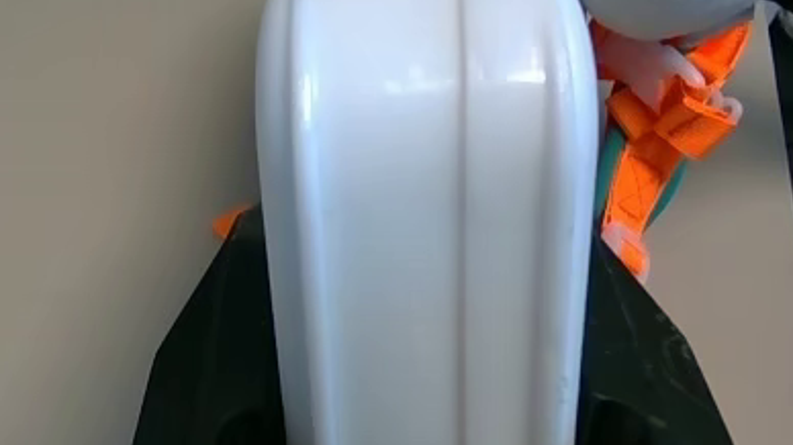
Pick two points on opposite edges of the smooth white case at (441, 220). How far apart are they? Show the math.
Physical span: about 2.8 cm
Edges: (266, 220), (591, 220)
Span in the image = 591 - 266 = 325 px
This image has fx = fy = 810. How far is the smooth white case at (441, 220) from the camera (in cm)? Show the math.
Distance = focal length * physical span / span in the image = 810 * 2.8 / 325 = 7.0 cm
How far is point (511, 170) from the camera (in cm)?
6.6
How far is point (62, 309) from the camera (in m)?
0.336
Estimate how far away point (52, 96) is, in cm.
42.8
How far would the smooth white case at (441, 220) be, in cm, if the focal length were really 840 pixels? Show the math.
Distance = focal length * physical span / span in the image = 840 * 2.8 / 325 = 7.2 cm
